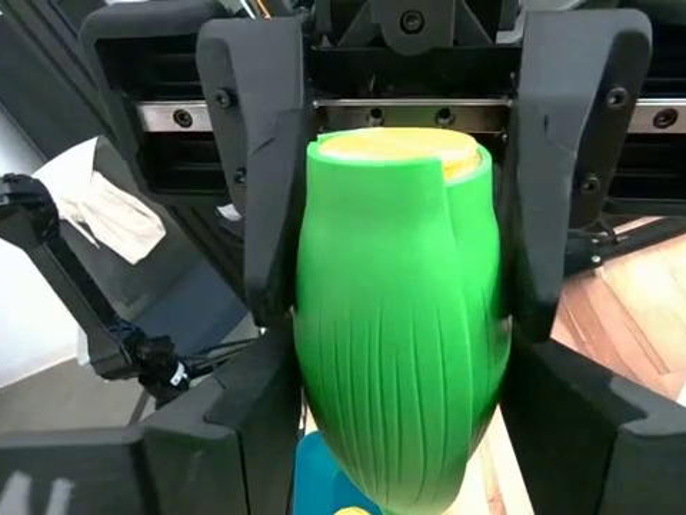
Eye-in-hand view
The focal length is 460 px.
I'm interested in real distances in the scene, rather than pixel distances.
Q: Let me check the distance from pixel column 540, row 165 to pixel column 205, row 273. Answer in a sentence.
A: A string stretched from pixel column 540, row 165 to pixel column 205, row 273 would measure 1.79 meters.
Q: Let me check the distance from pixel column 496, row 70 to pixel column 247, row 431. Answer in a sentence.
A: A string stretched from pixel column 496, row 70 to pixel column 247, row 431 would measure 0.12 meters.
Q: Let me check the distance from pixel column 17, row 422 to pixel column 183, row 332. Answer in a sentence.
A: A string stretched from pixel column 17, row 422 to pixel column 183, row 332 would measure 2.07 meters.
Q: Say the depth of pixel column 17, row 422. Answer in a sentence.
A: The distance between the lens and pixel column 17, row 422 is 2.84 meters.
